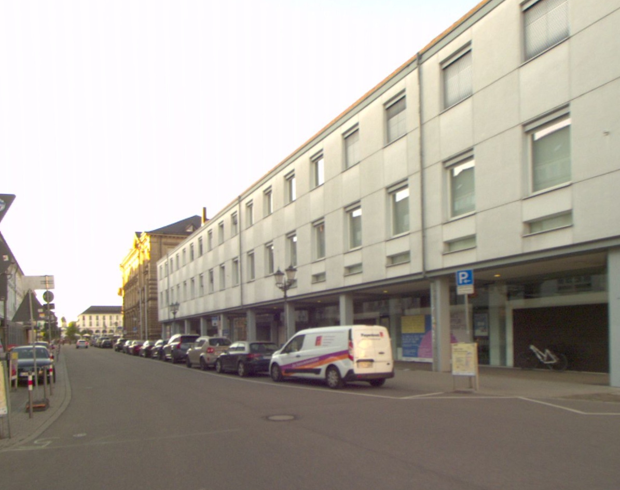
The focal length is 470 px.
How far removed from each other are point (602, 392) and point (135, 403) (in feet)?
38.9

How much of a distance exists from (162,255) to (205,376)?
5579cm

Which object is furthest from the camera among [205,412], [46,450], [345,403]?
[345,403]

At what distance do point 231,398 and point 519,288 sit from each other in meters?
14.7

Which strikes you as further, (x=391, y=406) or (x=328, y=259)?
(x=328, y=259)

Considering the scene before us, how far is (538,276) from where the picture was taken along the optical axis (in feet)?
55.3

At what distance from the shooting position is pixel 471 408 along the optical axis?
9.63 meters

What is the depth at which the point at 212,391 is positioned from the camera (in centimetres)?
1343

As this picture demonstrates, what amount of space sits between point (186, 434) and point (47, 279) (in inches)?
410

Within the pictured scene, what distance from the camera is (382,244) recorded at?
20.1m

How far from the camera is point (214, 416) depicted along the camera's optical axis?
29.9ft

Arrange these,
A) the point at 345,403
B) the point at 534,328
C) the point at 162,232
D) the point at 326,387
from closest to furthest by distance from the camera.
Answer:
the point at 345,403, the point at 326,387, the point at 534,328, the point at 162,232

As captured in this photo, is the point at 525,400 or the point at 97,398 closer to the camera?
the point at 525,400

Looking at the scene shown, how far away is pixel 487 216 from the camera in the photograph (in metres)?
15.4

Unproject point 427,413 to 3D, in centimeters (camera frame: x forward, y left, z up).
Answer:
(898, -231, -332)

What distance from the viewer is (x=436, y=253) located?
1722 centimetres

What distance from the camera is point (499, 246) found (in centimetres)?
1482

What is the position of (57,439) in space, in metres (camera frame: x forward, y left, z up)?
(7.34, 4.30, -3.26)

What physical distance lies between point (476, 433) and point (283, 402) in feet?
16.6

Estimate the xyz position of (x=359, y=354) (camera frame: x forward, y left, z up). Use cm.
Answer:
(1262, -135, -299)

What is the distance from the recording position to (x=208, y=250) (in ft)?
140

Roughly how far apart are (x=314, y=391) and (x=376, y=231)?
9.10 m

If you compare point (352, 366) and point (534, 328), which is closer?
point (352, 366)
